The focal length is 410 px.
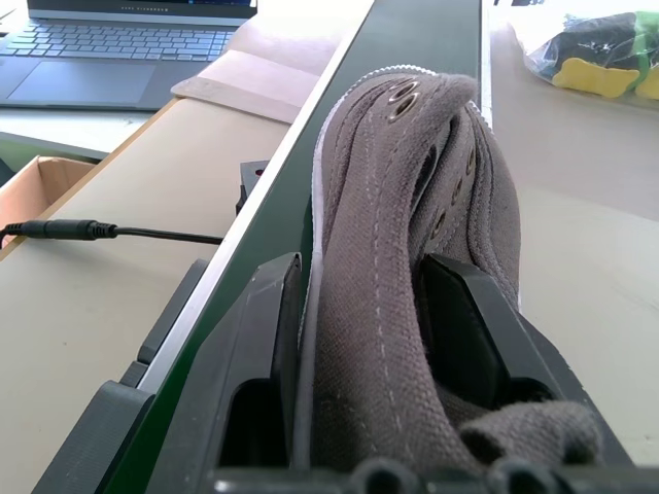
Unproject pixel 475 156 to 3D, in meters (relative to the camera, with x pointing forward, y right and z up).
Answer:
(0.108, 0.040, 0.025)

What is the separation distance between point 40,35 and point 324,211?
618mm

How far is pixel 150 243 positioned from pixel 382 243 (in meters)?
0.18

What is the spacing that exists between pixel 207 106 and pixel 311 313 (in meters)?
0.28

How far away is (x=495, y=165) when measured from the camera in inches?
4.39

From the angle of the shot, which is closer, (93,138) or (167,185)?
(167,185)

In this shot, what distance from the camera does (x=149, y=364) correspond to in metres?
0.10

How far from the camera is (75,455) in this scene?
80 mm

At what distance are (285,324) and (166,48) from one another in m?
0.57

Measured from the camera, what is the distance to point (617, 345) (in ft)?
0.65

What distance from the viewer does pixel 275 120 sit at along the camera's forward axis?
1.030 feet

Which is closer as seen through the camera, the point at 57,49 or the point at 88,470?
the point at 88,470

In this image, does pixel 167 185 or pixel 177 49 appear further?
pixel 177 49

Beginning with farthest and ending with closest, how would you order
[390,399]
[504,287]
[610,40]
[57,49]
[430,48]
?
1. [57,49]
2. [610,40]
3. [430,48]
4. [504,287]
5. [390,399]

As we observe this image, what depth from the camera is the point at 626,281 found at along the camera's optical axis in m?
0.23

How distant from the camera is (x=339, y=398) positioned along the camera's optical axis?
0.232 ft

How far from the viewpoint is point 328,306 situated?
0.268ft

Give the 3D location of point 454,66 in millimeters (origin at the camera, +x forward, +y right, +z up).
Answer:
(230, 73, 104)

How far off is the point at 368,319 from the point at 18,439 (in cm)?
16.3

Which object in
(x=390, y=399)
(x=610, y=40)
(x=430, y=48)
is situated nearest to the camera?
(x=390, y=399)

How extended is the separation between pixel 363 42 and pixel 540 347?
0.701ft

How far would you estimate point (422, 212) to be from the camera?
0.10 m

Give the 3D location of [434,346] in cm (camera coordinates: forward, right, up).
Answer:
(8.4, 2.2, -2.0)
